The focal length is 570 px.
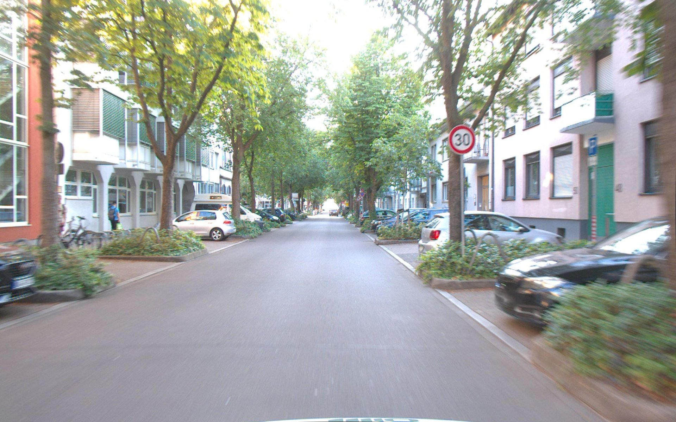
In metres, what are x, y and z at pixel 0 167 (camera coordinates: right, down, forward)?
(-11.81, -1.30, 19.59)

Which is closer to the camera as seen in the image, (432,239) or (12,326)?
(12,326)

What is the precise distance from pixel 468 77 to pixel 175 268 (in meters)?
9.26

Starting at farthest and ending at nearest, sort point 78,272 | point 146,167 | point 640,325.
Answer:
point 146,167 > point 78,272 > point 640,325

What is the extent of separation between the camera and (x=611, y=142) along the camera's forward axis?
1843 centimetres

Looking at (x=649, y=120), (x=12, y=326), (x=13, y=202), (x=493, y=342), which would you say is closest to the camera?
(x=493, y=342)

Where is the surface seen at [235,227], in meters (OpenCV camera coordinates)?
(-5.62, 0.96, 29.66)

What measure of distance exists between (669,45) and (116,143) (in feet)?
82.6

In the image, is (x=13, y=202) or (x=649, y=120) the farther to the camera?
(x=13, y=202)

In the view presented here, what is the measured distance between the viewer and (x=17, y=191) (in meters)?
20.5

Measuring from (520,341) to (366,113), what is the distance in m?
31.9

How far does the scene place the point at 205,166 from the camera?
4461 centimetres

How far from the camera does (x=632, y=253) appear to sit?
6834mm

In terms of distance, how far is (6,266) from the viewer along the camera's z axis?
823 centimetres

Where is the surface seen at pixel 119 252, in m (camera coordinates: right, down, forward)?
(-6.81, 1.31, 17.31)

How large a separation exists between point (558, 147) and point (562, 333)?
17796mm

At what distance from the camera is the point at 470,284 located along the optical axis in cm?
1117

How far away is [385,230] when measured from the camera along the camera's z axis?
26.0 m

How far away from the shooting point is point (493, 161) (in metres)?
30.5

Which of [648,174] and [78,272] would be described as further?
[648,174]

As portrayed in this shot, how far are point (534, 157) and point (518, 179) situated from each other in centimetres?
208

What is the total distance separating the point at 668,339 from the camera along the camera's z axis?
428 centimetres

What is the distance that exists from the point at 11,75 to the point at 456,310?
70.6 ft
